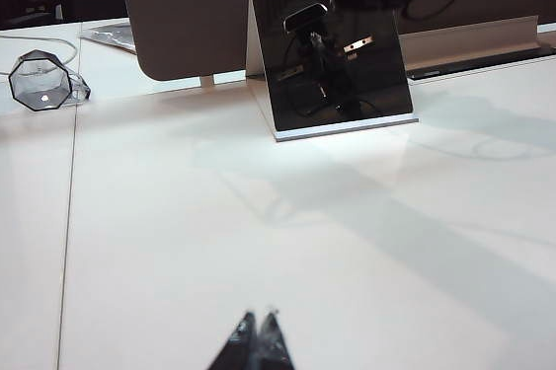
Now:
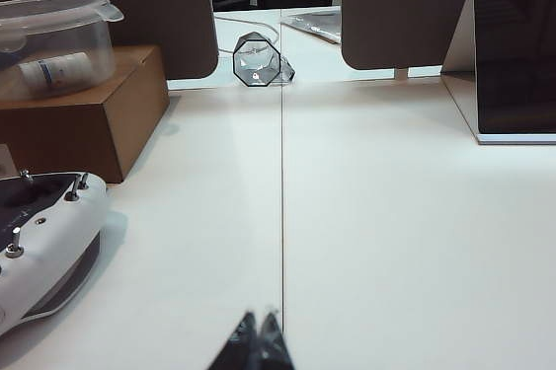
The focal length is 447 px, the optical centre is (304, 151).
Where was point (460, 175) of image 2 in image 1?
[257, 173]
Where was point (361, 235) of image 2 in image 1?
[155, 252]
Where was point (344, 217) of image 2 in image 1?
[137, 237]
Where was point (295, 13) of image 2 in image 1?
[97, 25]
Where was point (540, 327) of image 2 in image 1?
[317, 302]
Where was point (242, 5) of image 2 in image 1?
[45, 19]
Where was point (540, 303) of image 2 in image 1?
[318, 279]
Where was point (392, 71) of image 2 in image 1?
[197, 79]
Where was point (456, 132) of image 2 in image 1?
[257, 133]
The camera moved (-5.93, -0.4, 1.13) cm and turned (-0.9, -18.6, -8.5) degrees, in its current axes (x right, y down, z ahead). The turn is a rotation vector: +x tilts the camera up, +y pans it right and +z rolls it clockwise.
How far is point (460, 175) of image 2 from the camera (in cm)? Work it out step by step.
In image 1: (257, 173)
Lens distortion: small
With the camera's turn undone = (257, 173) rotated by (0.9, 18.6, 8.5) degrees = (401, 170)
Shift in x = 401 - 460 = -59 px
Pixels from centre = 401 - 304 = 97 px
Depth = (focal length * move right - pixels from centre * move ahead) / shift = (447 * (-5.93) - 97 * 1.13) / (-59) = (-2650.71 - 109.61) / (-59) = -2760.32 / (-59) = 46.8 cm
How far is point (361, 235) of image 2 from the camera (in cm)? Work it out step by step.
In image 1: (155, 252)
Lens distortion: small
With the camera's turn undone = (155, 252) rotated by (0.9, 18.6, 8.5) degrees = (293, 228)
Shift in x = 293 - 361 = -68 px
Pixels from centre = 293 - 304 = -11 px
Depth = (focal length * move right - pixels from centre * move ahead) / shift = (447 * (-5.93) - (-11) * 1.13) / (-68) = (-2650.71 - (-12.43)) / (-68) = -2638.28 / (-68) = 38.8 cm
